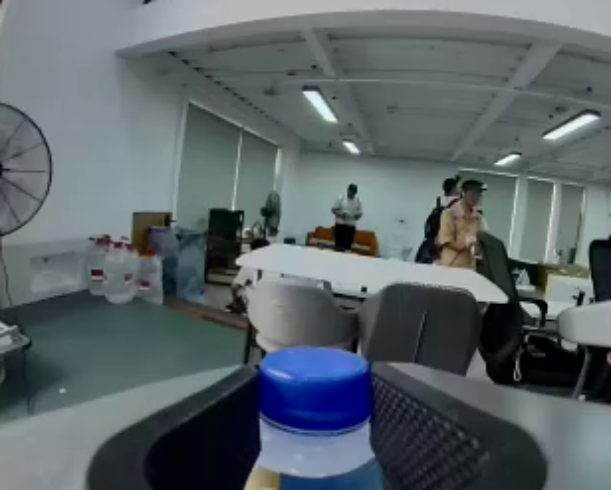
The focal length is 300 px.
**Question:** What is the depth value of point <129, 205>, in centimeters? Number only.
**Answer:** 310.5

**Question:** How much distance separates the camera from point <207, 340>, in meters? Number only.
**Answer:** 2.087

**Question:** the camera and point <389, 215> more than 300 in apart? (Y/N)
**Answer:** N.

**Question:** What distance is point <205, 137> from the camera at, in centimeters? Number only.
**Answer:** 431.8

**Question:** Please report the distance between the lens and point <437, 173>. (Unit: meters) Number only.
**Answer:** 5.389

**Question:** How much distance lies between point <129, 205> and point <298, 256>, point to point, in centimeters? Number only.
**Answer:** 253.3

